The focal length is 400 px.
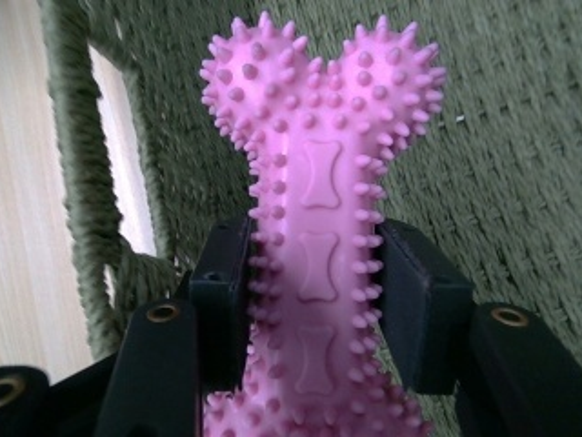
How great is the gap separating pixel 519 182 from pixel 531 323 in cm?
15.1

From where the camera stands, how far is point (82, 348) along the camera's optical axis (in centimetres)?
22.7

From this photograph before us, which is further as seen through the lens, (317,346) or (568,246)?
(568,246)

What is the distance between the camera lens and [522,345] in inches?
2.30

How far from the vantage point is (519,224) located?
190 millimetres

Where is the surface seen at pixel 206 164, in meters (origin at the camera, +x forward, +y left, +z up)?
(0.220, 0.048, 0.030)

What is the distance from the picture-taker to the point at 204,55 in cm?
23.0

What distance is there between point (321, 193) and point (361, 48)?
0.03 m

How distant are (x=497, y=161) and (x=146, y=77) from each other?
0.553 feet

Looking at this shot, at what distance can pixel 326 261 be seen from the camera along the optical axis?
75 millimetres

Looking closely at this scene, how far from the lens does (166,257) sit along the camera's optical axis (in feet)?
0.47

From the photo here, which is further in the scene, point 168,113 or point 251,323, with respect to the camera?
point 168,113

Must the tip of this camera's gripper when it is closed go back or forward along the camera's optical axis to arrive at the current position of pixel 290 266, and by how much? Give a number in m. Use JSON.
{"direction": "back", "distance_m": 0.037}

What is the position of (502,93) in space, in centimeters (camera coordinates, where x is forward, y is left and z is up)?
(20.0, -10.5, 6.2)

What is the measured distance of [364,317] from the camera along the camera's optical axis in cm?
7.6

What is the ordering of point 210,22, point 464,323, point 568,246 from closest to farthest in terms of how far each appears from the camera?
point 464,323 < point 568,246 < point 210,22

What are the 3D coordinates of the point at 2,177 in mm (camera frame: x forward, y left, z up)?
(255, 194, 28)

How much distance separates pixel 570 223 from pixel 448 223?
2.07 inches

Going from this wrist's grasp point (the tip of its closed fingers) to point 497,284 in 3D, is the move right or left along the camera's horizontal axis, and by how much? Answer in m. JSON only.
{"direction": "right", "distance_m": 0.092}

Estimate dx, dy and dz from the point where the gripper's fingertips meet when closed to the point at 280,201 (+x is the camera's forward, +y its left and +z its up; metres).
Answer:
(-0.037, 0.005, 0.010)

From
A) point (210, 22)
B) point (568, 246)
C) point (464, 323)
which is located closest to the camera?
point (464, 323)

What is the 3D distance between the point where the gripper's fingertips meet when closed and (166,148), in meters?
0.09

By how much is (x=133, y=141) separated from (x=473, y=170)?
19.3cm

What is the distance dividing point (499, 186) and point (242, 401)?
0.17m

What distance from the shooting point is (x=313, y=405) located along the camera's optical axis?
74 millimetres

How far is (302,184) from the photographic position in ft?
0.24

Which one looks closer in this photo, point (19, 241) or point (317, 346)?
point (317, 346)
